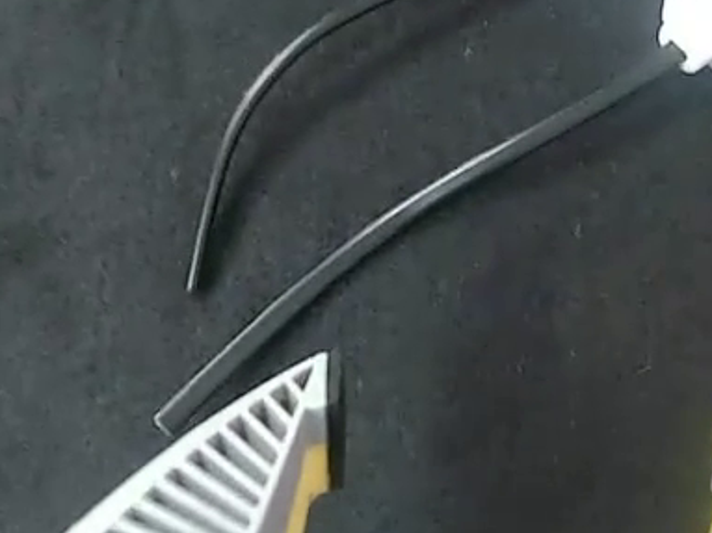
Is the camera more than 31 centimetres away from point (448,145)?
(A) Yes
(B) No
B
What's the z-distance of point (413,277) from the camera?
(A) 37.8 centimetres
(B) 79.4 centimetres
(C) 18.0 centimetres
C
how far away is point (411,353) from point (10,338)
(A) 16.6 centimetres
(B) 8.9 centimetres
B
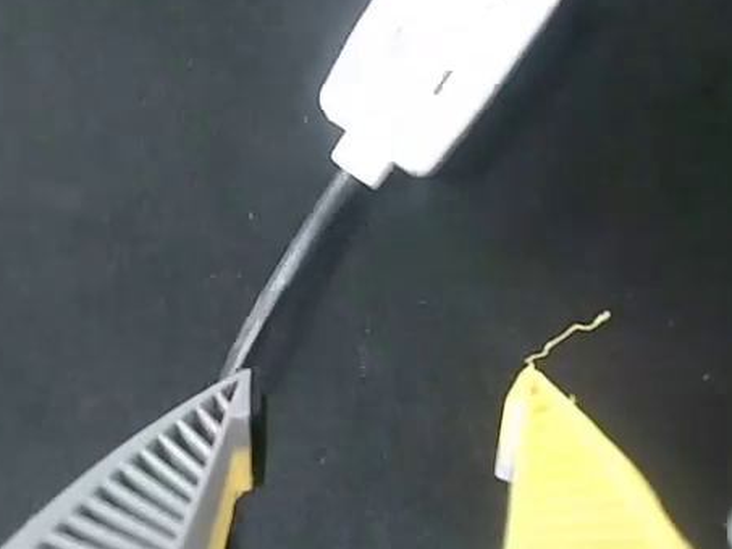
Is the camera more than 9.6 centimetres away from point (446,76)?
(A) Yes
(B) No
A
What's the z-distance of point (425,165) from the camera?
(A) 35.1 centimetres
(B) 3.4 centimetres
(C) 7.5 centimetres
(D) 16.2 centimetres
D
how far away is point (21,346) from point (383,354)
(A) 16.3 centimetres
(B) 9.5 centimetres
B
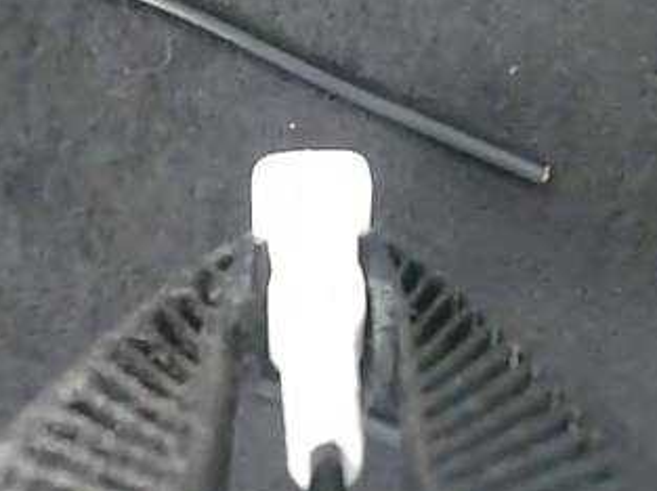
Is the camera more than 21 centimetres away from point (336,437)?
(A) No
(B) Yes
A
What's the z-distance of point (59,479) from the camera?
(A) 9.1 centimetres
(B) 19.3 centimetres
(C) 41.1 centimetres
A
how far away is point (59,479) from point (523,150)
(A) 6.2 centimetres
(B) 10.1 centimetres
B
